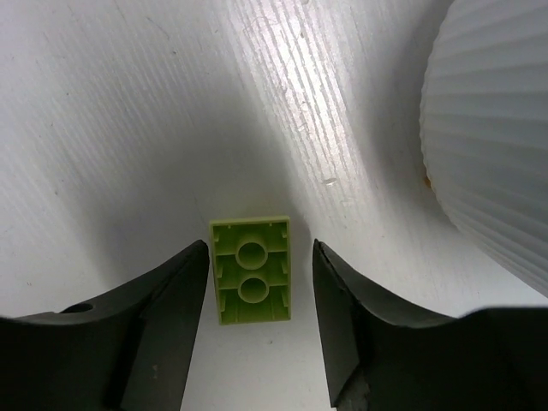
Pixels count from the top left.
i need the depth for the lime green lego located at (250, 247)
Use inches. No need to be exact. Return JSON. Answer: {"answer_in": 5}
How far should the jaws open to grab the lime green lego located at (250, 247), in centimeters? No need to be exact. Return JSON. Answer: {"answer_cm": 3}
